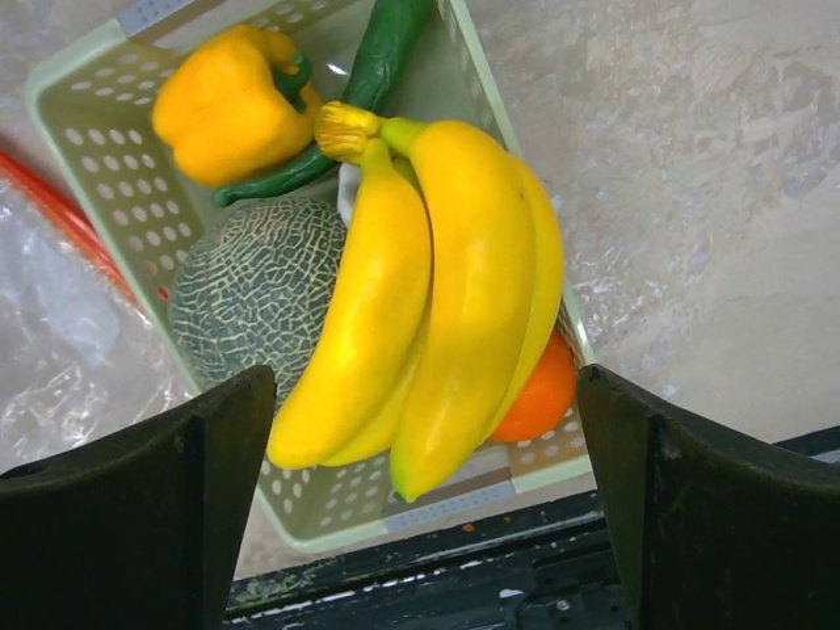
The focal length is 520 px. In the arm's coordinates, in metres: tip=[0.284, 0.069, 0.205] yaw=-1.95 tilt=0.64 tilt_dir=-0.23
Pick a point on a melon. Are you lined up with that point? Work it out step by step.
Melon: pixel (255, 281)
Spot straight below the gripper: (438, 333)
Error right in the picture: about -0.084 m
Error up in the picture: about 0.013 m
Picture right, in the arm's axes = (cos(yaw), sin(yaw)) = (cos(-1.95), sin(-1.95)) = (-0.370, -0.929)
Picture up, in the arm's axes = (-sin(yaw), cos(yaw)) = (0.929, -0.370)
Move = error right * picture right + error up * picture up = -0.084 * (-0.370, -0.929) + 0.013 * (0.929, -0.370) = (0.043, 0.073) m
Target = tip + move = (0.284, 0.069) + (0.043, 0.073) = (0.327, 0.142) m
Length of the move = sqrt(0.043^2 + 0.073^2) = 0.085 m
Lined up (within 0.02 m)? 0.085 >= 0.02, so no
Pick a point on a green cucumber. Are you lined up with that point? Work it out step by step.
Green cucumber: pixel (398, 20)
Spot straight below the gripper: (438, 333)
Error right in the picture: about -0.032 m
Error up in the picture: about 0.136 m
Picture right, in the arm's axes = (cos(yaw), sin(yaw)) = (cos(-1.95), sin(-1.95)) = (-0.370, -0.929)
Picture up, in the arm's axes = (-sin(yaw), cos(yaw)) = (0.929, -0.370)
Move = error right * picture right + error up * picture up = -0.032 * (-0.370, -0.929) + 0.136 * (0.929, -0.370) = (0.138, -0.021) m
Target = tip + move = (0.284, 0.069) + (0.138, -0.021) = (0.422, 0.048) m
Length of the move = sqrt(0.138^2 + (-0.021)^2) = 0.140 m
Lined up (within 0.02 m)? 0.140 >= 0.02, so no
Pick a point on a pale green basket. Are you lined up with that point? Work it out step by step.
Pale green basket: pixel (92, 92)
Spot straight below the gripper: (438, 333)
Error right in the picture: about -0.185 m
Error up in the picture: about 0.101 m
Picture right, in the arm's axes = (cos(yaw), sin(yaw)) = (cos(-1.95), sin(-1.95)) = (-0.370, -0.929)
Picture up, in the arm's axes = (-sin(yaw), cos(yaw)) = (0.929, -0.370)
Move = error right * picture right + error up * picture up = -0.185 * (-0.370, -0.929) + 0.101 * (0.929, -0.370) = (0.162, 0.134) m
Target = tip + move = (0.284, 0.069) + (0.162, 0.134) = (0.446, 0.203) m
Length of the move = sqrt(0.162^2 + 0.134^2) = 0.210 m
Lined up (within 0.02 m)? 0.210 >= 0.02, so no
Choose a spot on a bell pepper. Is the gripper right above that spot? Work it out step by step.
Bell pepper: pixel (234, 112)
Spot straight below the gripper: (438, 333)
Error right in the picture: about -0.107 m
Error up in the picture: about 0.089 m
Picture right, in the arm's axes = (cos(yaw), sin(yaw)) = (cos(-1.95), sin(-1.95)) = (-0.370, -0.929)
Picture up, in the arm's axes = (-sin(yaw), cos(yaw)) = (0.929, -0.370)
Move = error right * picture right + error up * picture up = -0.107 * (-0.370, -0.929) + 0.089 * (0.929, -0.370) = (0.122, 0.066) m
Target = tip + move = (0.284, 0.069) + (0.122, 0.066) = (0.406, 0.135) m
Length of the move = sqrt(0.122^2 + 0.066^2) = 0.139 m
Lined up (within 0.02 m)? 0.139 >= 0.02, so no
